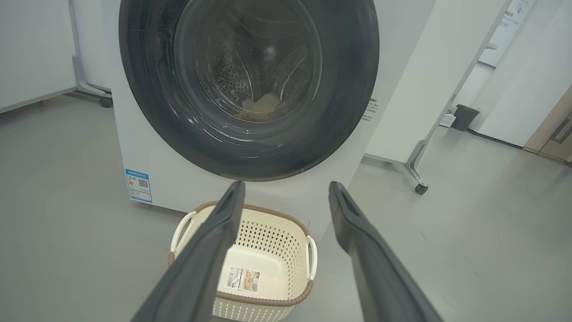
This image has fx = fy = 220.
1. distance camera the surface at (429, 187)
I need it in mm. No need to be exact.
Roughly 1186mm from the viewpoint.
2. The surface at (498, 101) closer than the surface at (468, 270)? Answer yes or no.
No
3. What's the distance to the surface at (528, 60) from the camera position in mm? No need to be exact.
The camera is 2366mm from the surface at (528, 60).
4. For this image, is the camera closer to the surface at (316, 102) or not, when compared with the surface at (452, 191)? Answer yes or no.
Yes
